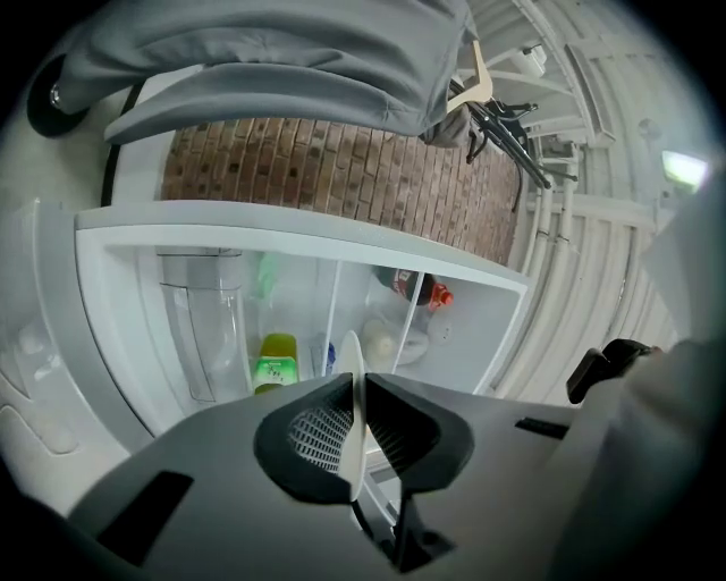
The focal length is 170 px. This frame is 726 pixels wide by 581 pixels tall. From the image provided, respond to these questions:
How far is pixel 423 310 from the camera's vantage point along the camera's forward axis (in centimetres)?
63.2

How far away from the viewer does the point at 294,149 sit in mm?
529

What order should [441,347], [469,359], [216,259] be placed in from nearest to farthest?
1. [216,259]
2. [469,359]
3. [441,347]

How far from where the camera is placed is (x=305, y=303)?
593 mm

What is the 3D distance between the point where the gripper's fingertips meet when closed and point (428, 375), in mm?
593

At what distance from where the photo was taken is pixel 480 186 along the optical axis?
85.8 cm

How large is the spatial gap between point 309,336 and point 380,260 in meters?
0.550

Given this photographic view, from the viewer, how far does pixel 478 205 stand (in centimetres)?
89.3

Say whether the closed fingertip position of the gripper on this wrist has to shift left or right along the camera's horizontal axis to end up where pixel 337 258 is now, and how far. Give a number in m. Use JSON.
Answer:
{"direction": "left", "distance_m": 0.030}

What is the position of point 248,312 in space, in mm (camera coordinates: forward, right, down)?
(446, -324, 69)

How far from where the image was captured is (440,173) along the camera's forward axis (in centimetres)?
75.1

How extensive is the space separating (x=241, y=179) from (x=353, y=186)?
0.446 metres

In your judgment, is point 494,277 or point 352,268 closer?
point 494,277

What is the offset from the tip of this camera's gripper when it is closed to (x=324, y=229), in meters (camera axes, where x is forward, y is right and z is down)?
(0.036, -0.039, -0.106)

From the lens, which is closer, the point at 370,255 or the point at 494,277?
the point at 370,255

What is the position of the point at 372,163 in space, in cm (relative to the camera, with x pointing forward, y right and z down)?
(64.3, 5.4, -54.2)

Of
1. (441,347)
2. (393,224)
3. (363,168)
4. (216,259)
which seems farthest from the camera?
(393,224)

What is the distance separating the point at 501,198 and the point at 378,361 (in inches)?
54.92

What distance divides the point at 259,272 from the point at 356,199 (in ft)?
1.639

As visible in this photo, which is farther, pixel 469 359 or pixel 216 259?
pixel 469 359

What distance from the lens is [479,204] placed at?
894mm

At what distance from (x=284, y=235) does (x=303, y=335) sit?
1.835ft

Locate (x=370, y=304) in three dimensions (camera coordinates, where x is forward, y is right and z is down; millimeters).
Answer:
(683, 41, 64)

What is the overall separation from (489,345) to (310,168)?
2.812ft

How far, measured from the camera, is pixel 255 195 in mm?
541

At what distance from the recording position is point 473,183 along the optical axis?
0.834 metres

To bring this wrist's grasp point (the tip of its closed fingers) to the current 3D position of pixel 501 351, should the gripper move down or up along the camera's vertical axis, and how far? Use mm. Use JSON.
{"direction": "down", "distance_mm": 120}
